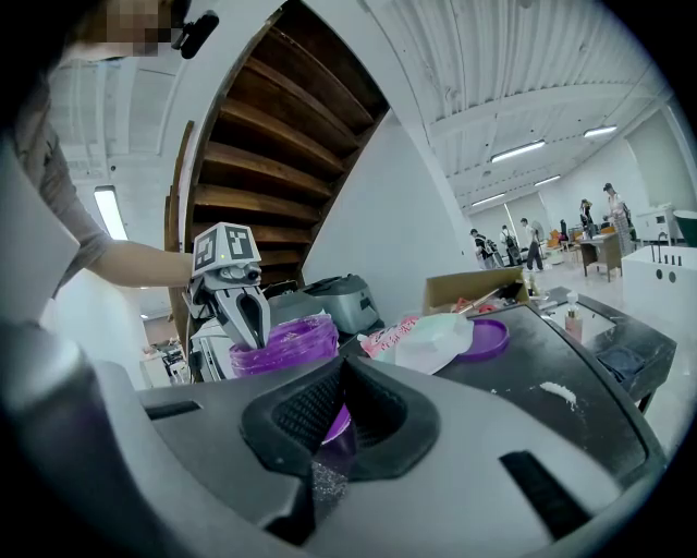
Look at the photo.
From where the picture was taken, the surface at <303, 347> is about 18 cm away.
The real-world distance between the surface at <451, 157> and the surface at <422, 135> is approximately 134 cm.
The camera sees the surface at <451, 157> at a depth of 226 cm.
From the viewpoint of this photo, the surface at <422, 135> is 147 cm away.
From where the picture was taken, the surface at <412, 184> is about 124 cm away.
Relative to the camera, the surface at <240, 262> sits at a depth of 21 cm.
